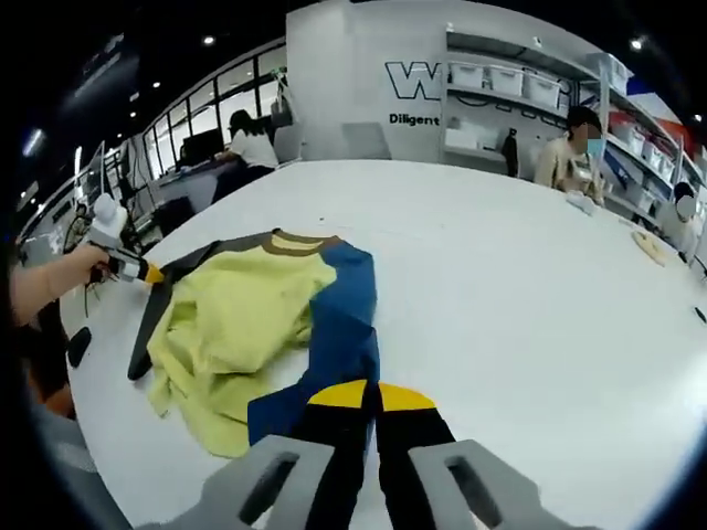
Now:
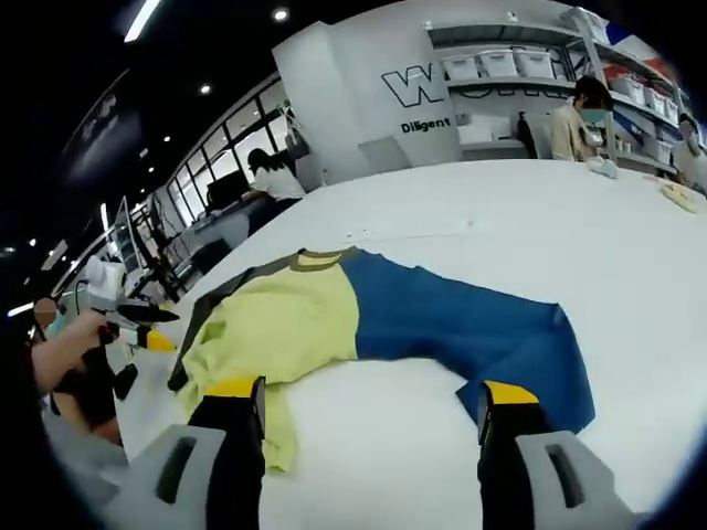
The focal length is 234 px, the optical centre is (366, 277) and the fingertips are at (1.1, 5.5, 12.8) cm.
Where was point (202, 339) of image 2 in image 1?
[170, 320]
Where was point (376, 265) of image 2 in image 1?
[358, 261]
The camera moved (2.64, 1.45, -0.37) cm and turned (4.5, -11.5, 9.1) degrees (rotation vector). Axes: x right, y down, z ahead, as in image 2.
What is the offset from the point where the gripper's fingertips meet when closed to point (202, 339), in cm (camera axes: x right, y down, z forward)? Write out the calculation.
Same point in image 1: (170, 320)
Lens distortion: too large to triangulate
Depth ≈ 25.3 cm
Right of the camera ≈ -22.3 cm
Down from the camera ≈ 8.5 cm
Offset = (right, down, depth) - fingertips = (-22.3, 8.5, 25.3) - (1.1, 5.5, 12.8) = (-23.4, 3.0, 12.5) cm
Between the fingers? no
